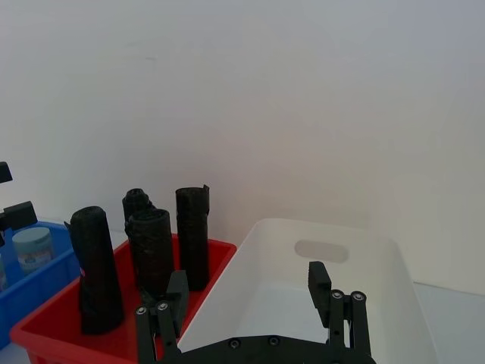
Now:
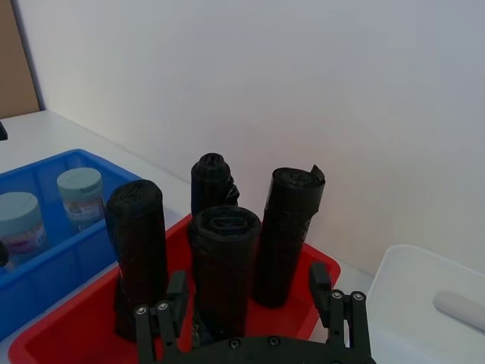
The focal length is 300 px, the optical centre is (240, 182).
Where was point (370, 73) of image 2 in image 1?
[225, 124]
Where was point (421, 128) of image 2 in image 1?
[262, 150]
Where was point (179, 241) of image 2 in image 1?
[121, 259]
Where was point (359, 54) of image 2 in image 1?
[216, 115]
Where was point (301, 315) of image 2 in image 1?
hidden
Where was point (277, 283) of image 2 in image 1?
[197, 268]
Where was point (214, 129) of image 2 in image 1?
[135, 183]
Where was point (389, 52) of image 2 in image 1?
[231, 112]
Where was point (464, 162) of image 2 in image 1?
[289, 164]
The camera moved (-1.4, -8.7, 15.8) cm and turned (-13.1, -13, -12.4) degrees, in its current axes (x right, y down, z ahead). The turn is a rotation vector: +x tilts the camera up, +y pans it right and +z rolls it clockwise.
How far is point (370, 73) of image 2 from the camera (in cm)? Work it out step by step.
Match in image 1: (225, 124)
Lens distortion: small
With the camera's turn undone = (225, 124) rotated by (13.1, 13, 12.4) degrees = (317, 52)
Parallax in x = 317 - 370 = -53 px
Pixels from centre = 317 - 240 = 77 px
Depth = (focal length * move right - pixels from centre * move ahead) / parallax = (300 * (-1.4) - 77 * 15.8) / (-53) = (-420 - 1216.6) / (-53) = -1636.6 / (-53) = 30.9 cm
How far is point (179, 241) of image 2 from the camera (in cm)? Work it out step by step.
Match in image 1: (121, 259)
Lens distortion: small
With the camera's turn undone = (121, 259) rotated by (13.1, 13, 12.4) degrees = (191, 169)
Parallax in y = 169 - 241 = -72 px
Pixels from centre = 169 - 182 = -13 px
Depth = (focal length * move down - pixels from centre * move ahead) / parallax = (300 * (-8.7) - (-13) * 15.8) / (-72) = (-2610 - (-205.4)) / (-72) = -2404.6 / (-72) = 33.4 cm
